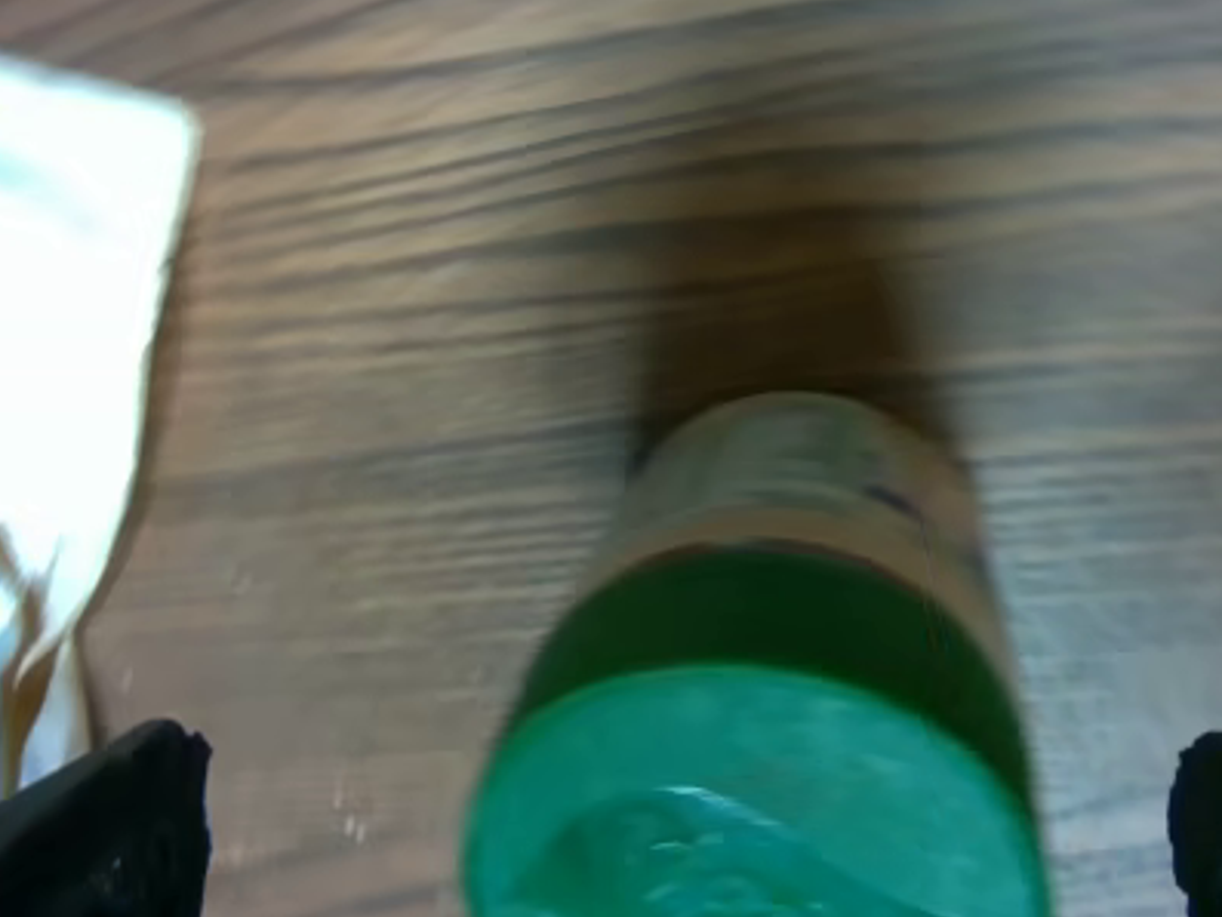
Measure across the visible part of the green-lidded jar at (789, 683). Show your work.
Physical span ≈ 5.2 cm
Edge pixels: (527, 683), (1008, 683)
Apparent span = 1008 − 527 = 481 px
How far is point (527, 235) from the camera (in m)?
0.173
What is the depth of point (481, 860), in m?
0.104
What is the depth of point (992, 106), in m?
0.155
